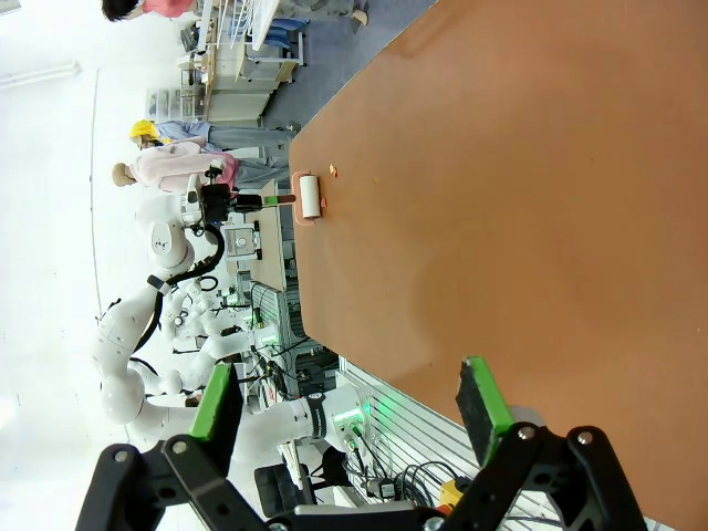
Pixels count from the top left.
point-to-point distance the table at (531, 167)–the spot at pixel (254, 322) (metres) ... 2.85
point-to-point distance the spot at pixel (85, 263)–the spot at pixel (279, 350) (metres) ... 2.33
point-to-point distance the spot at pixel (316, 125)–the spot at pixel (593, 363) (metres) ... 0.84
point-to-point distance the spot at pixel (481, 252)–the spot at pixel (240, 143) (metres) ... 3.23
